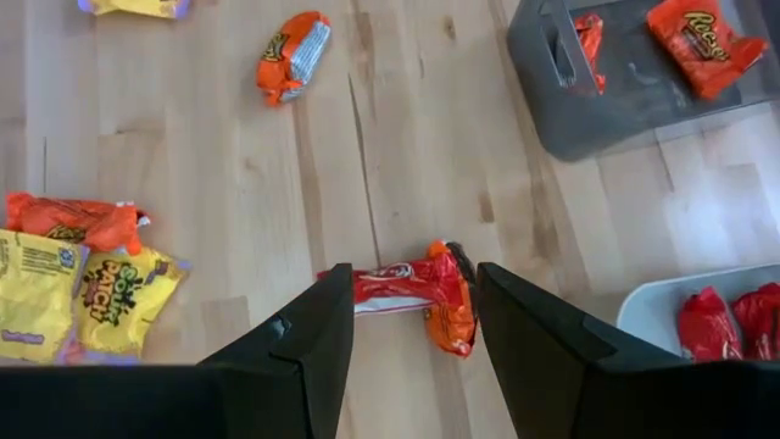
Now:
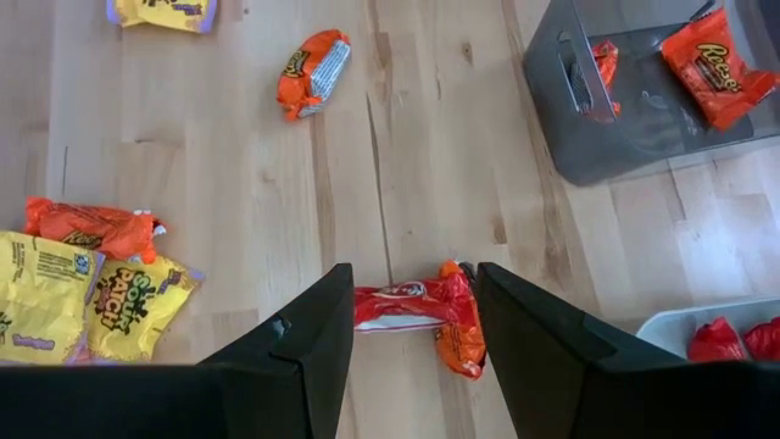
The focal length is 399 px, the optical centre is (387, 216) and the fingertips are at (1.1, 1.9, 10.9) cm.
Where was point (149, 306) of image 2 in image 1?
[137, 297]
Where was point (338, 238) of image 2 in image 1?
[324, 222]
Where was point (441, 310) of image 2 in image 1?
[429, 290]
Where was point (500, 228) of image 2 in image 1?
[487, 207]
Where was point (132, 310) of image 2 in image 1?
[120, 302]
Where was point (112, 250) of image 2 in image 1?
[97, 243]
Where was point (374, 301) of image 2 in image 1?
[362, 283]
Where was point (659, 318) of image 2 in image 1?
[647, 289]
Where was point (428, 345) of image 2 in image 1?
[417, 326]
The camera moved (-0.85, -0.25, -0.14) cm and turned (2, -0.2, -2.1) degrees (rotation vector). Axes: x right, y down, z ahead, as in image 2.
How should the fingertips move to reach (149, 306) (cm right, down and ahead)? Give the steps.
In image 1: (137, 297)
Lens distortion: small
Corrected for the turn = (137, 297) rotated by (-2, 0.2, 2.1) degrees = (134, 302)
Parallax in x = 134 - 149 = -15 px
Pixels from centre = 134 - 387 = -253 px
Depth = (focal length * move right - pixels from centre * move ahead) / parallax = (399 * (-0.85) - (-253) * (-0.14)) / (-15) = (-339.15 - 35.42) / (-15) = -374.57 / (-15) = 25.0 cm
Right of the camera ~ -15.1 cm
Down from the camera ~ 5.7 cm
Offset = (right, down, depth) - fingertips = (-15.1, 5.7, 25.0) - (1.1, 1.9, 10.9) = (-16.2, 3.8, 14.1) cm
Between the fingers? no
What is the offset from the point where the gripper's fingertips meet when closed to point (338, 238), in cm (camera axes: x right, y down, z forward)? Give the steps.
In image 1: (324, 222)
Lens distortion: small
Corrected for the turn = (324, 222) rotated by (-2, 0.2, 2.1) degrees = (325, 234)
Parallax in x = 325 - 338 = -13 px
Pixels from centre = 325 - 387 = -62 px
Depth = (focal length * move right - pixels from centre * move ahead) / parallax = (399 * (-0.85) - (-62) * (-0.14)) / (-13) = (-339.15 - 8.68) / (-13) = -347.83 / (-13) = 26.8 cm
Right of the camera = (x - centre x) * depth / focal length = (338 - 387) * 26.8 / 399 = -3.3 cm
Down from the camera = (y - centre y) * depth / focal length = (238 - 216) * 26.8 / 399 = 1.5 cm
Offset = (right, down, depth) - fingertips = (-3.3, 1.5, 26.8) - (1.1, 1.9, 10.9) = (-4.4, -0.4, 15.9) cm
Between the fingers? no
